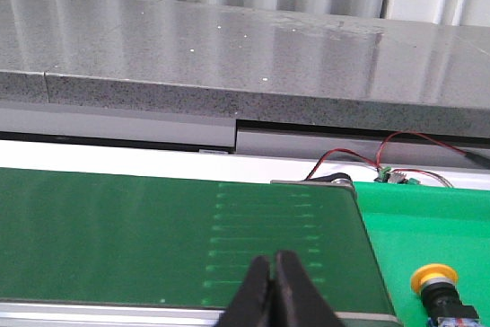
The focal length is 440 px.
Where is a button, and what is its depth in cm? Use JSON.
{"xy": [448, 315], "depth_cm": 32.9}
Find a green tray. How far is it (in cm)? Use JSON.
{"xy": [488, 233], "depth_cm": 47.8}
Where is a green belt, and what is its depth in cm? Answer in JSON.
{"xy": [166, 233], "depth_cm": 32.8}
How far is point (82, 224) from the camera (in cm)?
32.8
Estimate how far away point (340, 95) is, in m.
0.55
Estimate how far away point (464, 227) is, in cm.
48.3
